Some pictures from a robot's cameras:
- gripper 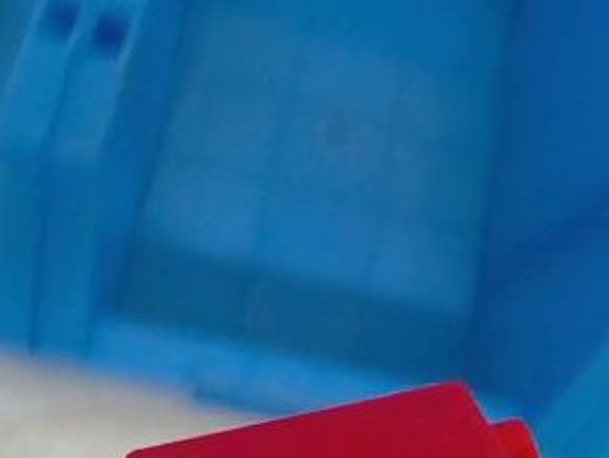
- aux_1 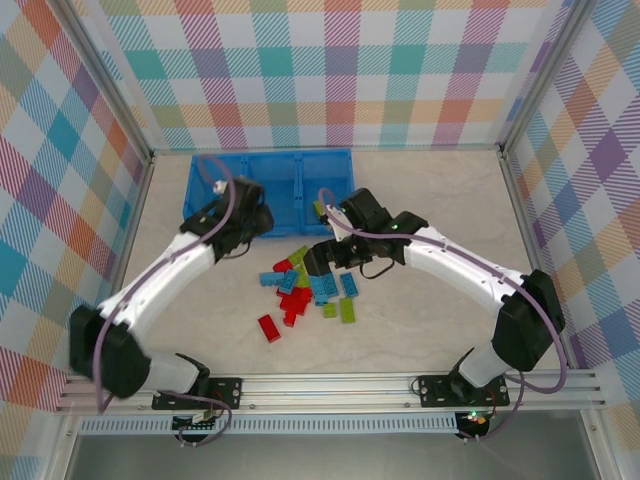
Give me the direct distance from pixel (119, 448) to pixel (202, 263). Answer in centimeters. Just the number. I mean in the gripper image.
6.8
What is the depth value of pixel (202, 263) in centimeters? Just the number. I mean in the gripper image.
28.8
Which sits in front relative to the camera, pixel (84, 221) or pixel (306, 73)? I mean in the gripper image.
pixel (84, 221)
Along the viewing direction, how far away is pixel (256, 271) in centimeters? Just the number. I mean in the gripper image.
29.1
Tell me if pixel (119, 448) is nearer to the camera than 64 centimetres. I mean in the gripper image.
Yep.
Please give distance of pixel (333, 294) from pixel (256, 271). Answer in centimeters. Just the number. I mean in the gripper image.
2.9
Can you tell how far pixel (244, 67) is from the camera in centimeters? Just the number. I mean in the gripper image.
31.6
